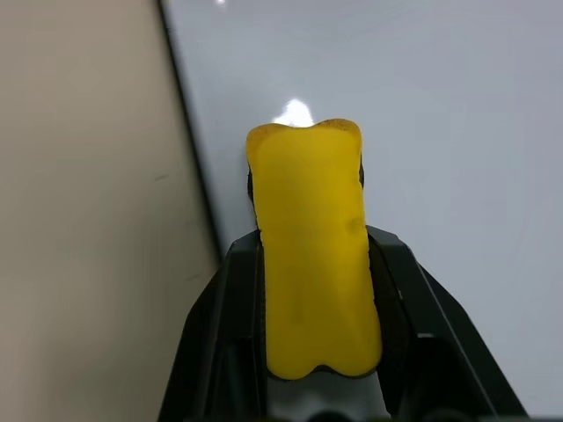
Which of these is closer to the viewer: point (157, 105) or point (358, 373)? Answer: Point (358, 373)
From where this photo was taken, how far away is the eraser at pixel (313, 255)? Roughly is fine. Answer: Approximately 81 mm
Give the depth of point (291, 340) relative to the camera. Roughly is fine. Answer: Approximately 76 mm
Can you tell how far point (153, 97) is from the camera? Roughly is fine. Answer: Approximately 124 mm
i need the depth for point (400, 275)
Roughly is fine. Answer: Approximately 72 mm
